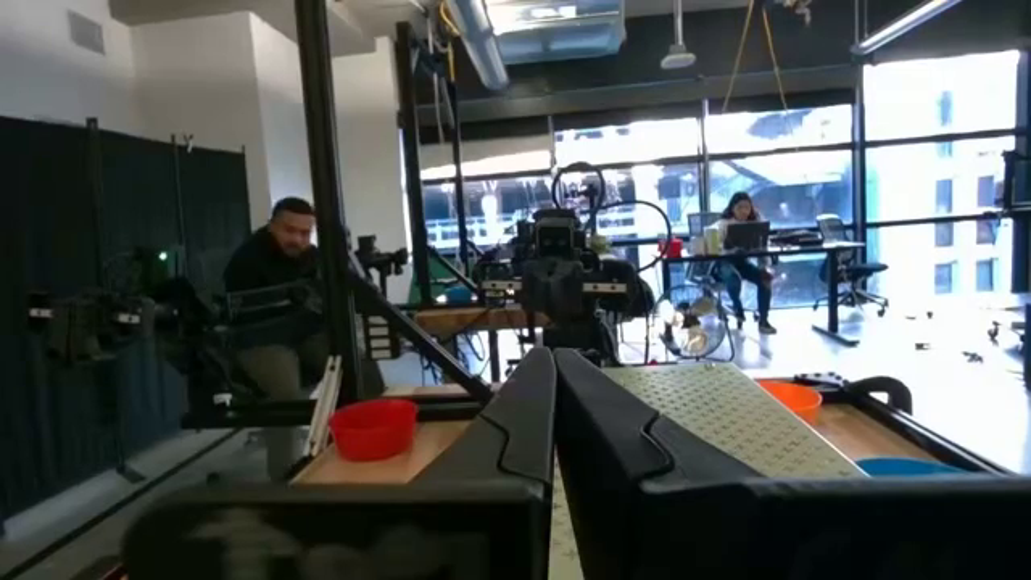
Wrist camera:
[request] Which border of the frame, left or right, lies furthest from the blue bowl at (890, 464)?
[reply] left
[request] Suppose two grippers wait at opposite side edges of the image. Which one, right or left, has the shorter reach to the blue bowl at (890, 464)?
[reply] right
